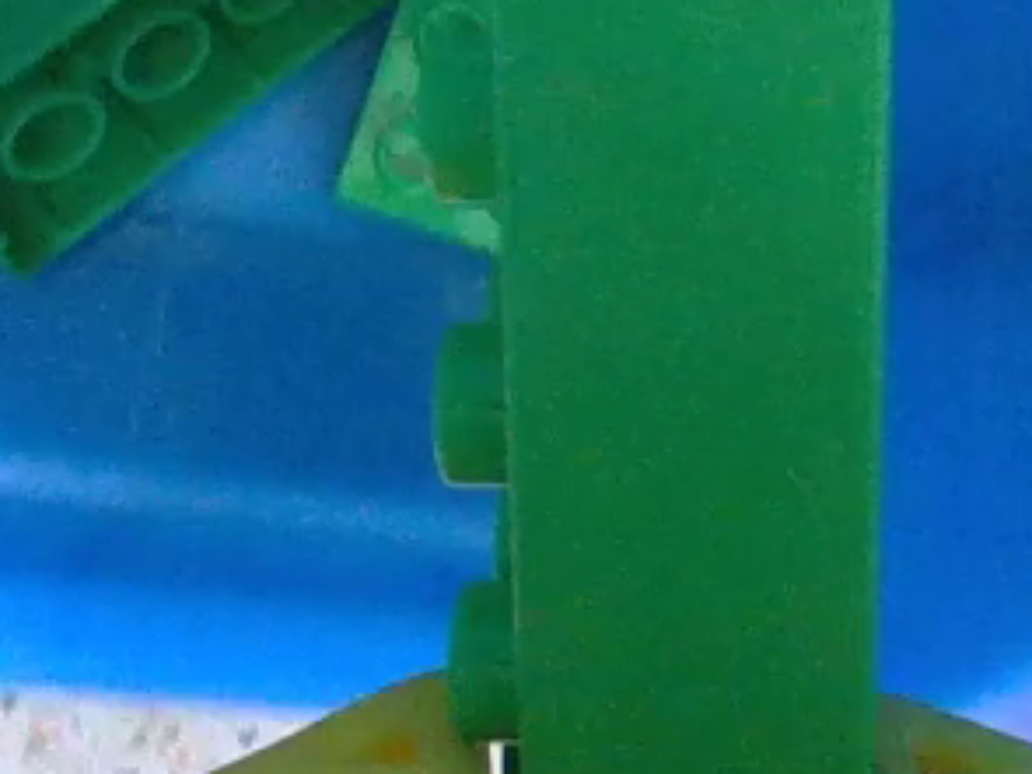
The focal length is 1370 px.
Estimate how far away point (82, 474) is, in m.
0.184
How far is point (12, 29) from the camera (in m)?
0.152
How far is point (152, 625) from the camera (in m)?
0.138
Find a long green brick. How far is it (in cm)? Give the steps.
Pixel: (694, 117)
Endpoints: (512, 535), (876, 535)
Apparent size = 876 - 512 = 364 px
True size ≈ 2.0 cm
Depth = focal length * true size / apparent size = 1370 * 2.0 / 364 = 7.5 cm
